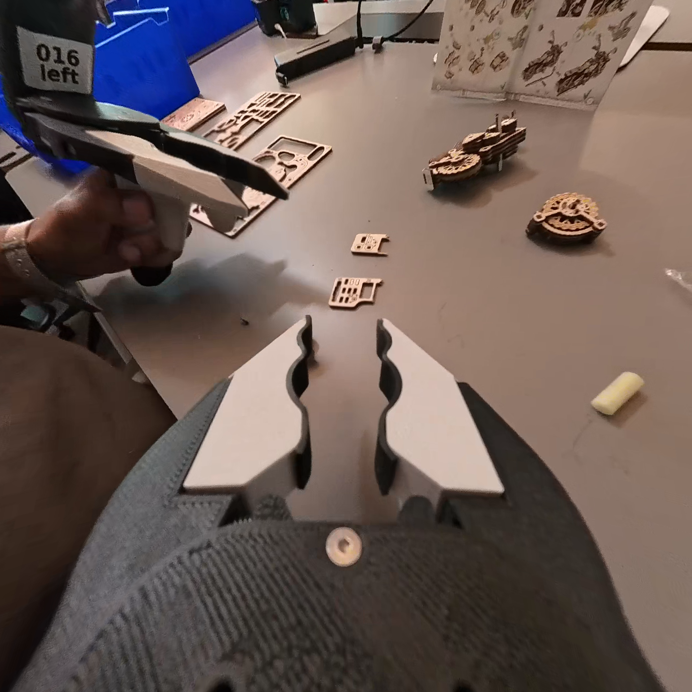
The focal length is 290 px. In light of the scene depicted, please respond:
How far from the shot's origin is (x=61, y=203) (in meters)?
0.209

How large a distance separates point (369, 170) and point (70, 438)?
1.103 feet

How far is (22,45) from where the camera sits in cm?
16.8

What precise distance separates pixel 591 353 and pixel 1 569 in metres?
0.313

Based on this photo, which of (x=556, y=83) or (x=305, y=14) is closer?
(x=556, y=83)

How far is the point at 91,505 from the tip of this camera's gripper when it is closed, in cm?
17.6

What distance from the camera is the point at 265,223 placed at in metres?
0.299

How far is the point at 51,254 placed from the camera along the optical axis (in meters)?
0.225

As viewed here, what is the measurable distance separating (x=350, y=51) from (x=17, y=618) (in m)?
0.707

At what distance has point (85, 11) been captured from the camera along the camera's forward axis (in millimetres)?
177

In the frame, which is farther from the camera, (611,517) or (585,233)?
(585,233)

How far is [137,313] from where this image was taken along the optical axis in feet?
0.885

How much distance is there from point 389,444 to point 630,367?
0.564ft

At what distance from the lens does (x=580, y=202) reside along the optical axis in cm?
20.2

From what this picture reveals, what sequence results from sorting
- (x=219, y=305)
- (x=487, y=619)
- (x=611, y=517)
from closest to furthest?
(x=487, y=619), (x=611, y=517), (x=219, y=305)

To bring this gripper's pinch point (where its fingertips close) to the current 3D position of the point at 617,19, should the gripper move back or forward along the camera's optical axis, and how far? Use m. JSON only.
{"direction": "forward", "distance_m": 0.090}

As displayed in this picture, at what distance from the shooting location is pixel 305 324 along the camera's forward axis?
123 mm

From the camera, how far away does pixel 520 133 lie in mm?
243

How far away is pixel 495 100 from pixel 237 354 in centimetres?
38.7

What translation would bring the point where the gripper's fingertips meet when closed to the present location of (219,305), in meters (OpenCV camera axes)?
(-0.110, -0.021, 0.101)

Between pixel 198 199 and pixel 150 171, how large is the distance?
2.7 cm

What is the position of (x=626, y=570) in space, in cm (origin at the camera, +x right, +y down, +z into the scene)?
(11.8, 9.5, 12.2)

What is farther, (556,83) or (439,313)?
(556,83)

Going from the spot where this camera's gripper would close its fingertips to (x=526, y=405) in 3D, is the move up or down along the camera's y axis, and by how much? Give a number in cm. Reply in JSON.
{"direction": "down", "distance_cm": 4.8}

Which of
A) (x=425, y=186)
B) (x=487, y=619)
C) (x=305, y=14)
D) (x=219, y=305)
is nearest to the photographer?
(x=487, y=619)

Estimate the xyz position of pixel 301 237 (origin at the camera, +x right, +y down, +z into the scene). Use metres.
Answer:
(-0.042, -0.103, 0.275)

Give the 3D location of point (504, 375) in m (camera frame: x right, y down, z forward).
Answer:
(0.095, 0.018, 0.173)
